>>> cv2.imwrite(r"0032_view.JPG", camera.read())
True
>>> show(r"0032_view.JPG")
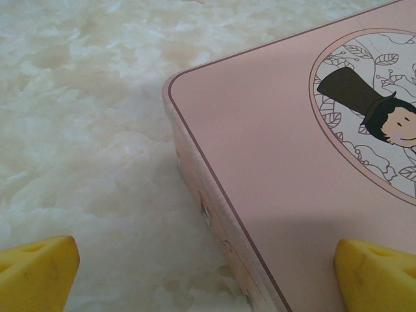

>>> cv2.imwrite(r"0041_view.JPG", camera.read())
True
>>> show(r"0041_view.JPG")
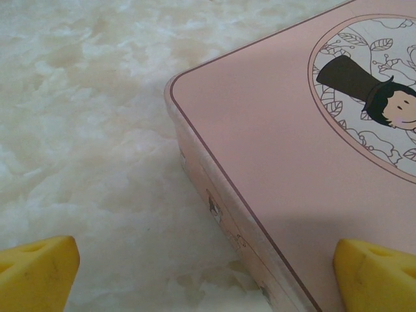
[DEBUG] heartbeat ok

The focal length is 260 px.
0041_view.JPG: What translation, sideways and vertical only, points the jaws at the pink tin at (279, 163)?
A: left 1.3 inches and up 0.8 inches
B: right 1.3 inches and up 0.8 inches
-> B: right 1.3 inches and up 0.8 inches
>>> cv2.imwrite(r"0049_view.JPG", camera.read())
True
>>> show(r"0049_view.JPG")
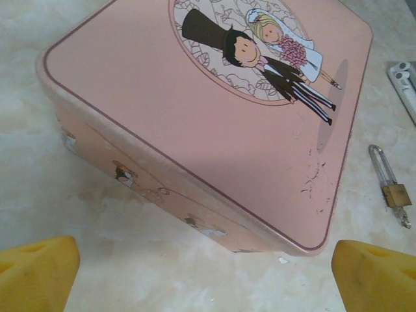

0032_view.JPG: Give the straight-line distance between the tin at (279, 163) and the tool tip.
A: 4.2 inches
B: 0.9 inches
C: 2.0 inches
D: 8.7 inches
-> C: 2.0 inches
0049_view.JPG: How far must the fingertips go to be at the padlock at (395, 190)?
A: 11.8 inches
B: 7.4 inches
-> A: 11.8 inches
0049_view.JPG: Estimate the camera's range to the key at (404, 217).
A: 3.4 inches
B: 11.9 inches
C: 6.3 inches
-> B: 11.9 inches
